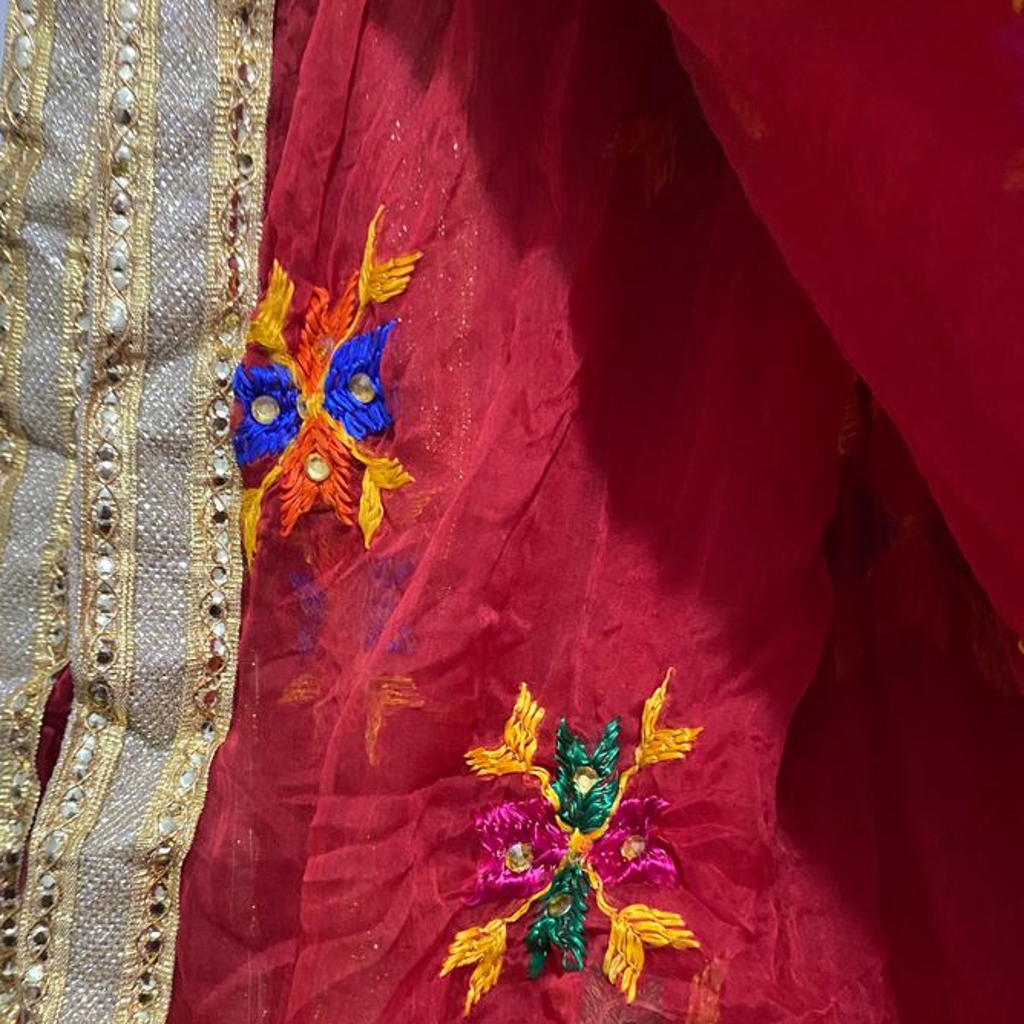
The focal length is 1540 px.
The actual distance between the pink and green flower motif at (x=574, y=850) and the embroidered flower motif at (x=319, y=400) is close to 10 cm.
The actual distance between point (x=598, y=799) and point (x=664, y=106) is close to 14 cm.
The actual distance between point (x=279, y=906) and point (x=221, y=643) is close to 6 cm.
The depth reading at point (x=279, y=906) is 31 cm.
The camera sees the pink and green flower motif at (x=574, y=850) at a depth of 30 cm.
